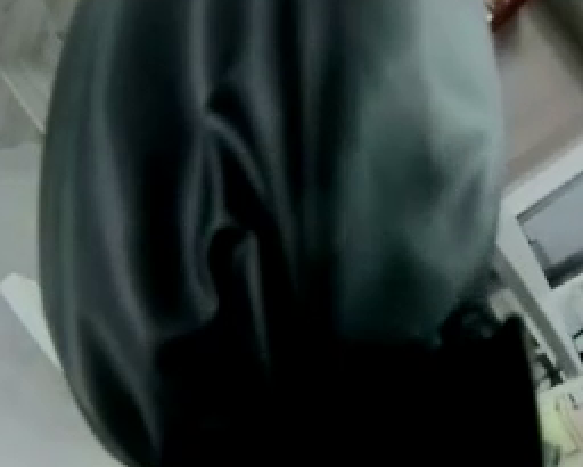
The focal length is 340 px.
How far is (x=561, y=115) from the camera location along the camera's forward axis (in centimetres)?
50.9

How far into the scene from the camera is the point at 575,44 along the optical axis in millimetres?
460

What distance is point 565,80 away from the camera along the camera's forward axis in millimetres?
488

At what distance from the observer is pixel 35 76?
0.659 metres

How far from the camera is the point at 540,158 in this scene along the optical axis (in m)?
0.505

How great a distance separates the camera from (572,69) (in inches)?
18.73

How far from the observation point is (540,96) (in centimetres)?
51.7
